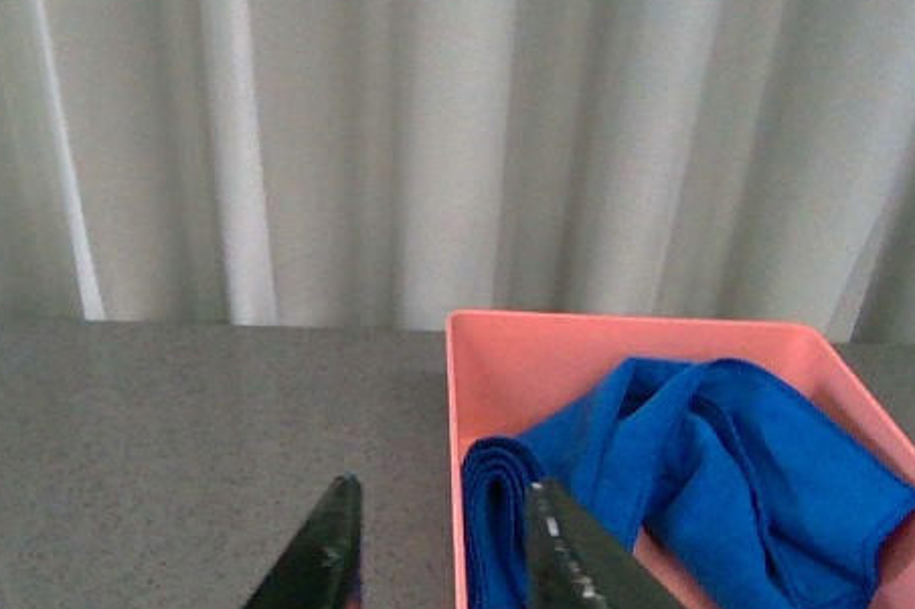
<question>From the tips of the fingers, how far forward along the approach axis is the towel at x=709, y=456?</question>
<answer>10.9 inches</answer>
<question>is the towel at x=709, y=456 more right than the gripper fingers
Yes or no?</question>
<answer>yes</answer>
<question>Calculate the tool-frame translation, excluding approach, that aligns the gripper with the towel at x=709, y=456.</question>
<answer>7.3 inches to the right and 8.7 inches down</answer>
